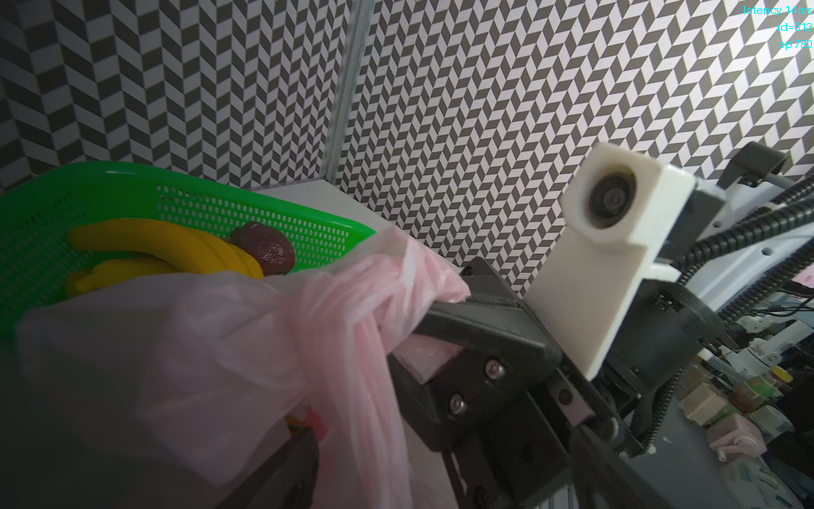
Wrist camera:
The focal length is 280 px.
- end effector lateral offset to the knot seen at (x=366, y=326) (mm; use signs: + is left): +17
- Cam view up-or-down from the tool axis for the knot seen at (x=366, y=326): up
